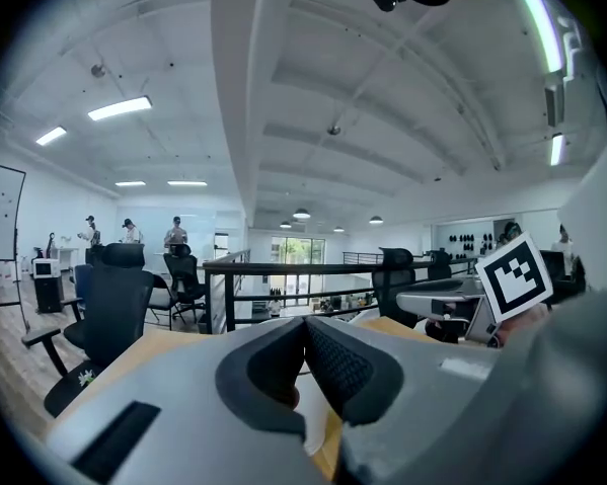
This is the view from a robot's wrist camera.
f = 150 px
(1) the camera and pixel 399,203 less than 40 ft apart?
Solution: Yes
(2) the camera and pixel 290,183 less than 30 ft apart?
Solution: Yes
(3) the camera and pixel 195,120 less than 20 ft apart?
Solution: Yes
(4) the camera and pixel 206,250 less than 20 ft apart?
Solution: Yes
